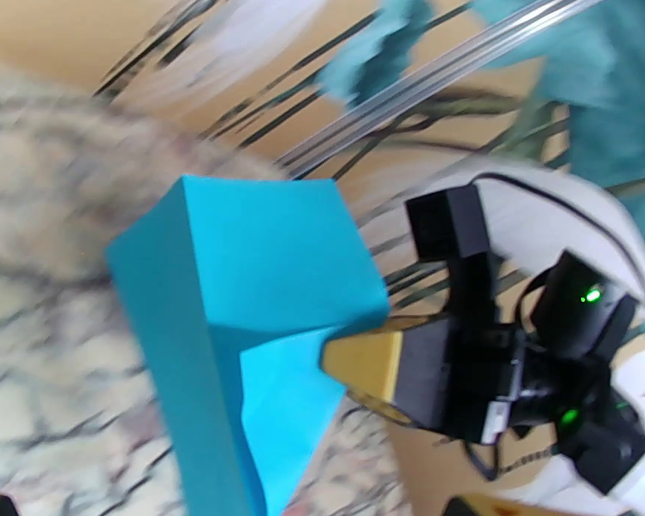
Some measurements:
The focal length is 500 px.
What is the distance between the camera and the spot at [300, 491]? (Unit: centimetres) 48.6 centimetres from the camera.
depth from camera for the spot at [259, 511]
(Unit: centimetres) It's about 21.1 centimetres away.
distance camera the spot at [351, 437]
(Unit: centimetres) 63.3 centimetres, roughly.
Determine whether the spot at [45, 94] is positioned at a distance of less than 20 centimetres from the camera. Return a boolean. false
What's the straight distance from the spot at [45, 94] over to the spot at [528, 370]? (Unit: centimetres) I'd say 49.2 centimetres.
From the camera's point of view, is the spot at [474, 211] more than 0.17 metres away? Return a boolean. true
